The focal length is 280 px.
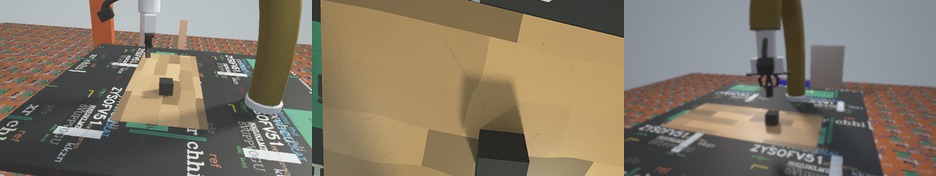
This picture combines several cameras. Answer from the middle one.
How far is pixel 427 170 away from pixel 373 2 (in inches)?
5.90

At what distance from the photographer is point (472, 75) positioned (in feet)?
0.70

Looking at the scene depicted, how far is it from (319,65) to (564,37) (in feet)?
0.61

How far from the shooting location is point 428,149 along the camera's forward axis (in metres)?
0.24

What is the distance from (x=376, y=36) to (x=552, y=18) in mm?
127

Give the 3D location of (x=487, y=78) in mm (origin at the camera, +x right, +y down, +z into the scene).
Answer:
(16, -8, 212)

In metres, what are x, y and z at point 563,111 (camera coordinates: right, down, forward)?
(0.077, 0.019, 0.219)

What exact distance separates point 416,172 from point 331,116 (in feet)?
0.29

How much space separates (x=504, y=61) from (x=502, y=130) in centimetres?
6.1

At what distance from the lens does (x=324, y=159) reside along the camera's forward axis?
0.26 m

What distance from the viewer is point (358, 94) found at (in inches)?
8.94

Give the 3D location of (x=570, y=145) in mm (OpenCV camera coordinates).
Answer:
(88, 50, 232)

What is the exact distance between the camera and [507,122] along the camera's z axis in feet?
0.74

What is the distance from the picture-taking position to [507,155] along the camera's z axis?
0.20m

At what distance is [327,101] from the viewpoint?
23.2 centimetres

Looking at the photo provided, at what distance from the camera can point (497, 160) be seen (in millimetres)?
197

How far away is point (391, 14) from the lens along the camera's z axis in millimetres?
199

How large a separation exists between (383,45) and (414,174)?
12.2 centimetres
